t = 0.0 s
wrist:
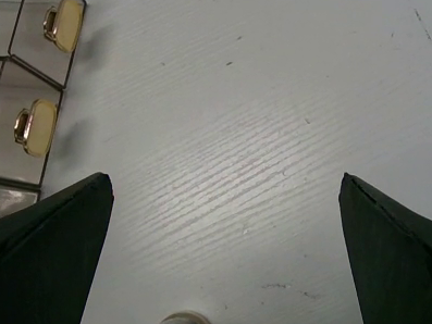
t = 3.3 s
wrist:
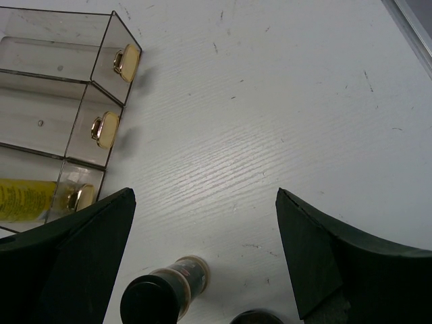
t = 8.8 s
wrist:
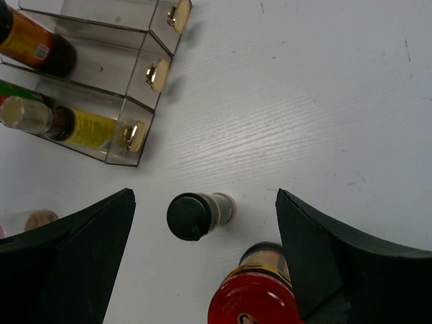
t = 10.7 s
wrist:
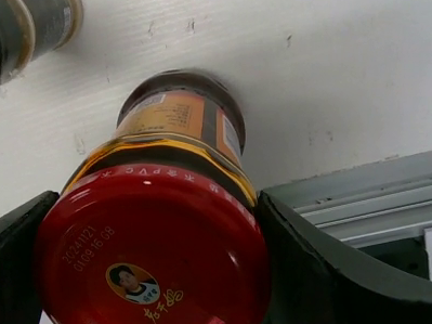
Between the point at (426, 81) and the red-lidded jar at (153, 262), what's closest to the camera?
The nearer one is the red-lidded jar at (153, 262).
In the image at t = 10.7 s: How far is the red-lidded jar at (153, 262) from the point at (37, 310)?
I get 1.6 inches.
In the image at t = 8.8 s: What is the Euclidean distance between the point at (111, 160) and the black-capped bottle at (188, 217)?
I get 5.4 inches.
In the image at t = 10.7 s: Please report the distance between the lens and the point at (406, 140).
It's about 10.1 inches away.
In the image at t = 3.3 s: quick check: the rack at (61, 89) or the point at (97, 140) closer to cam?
The point at (97, 140) is closest.
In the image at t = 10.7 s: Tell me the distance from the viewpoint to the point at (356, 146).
Estimated at 10.1 inches.
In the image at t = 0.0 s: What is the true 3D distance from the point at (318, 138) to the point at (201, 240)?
~4.2 inches
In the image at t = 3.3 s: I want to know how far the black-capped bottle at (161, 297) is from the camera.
Depth: 6.7 inches.
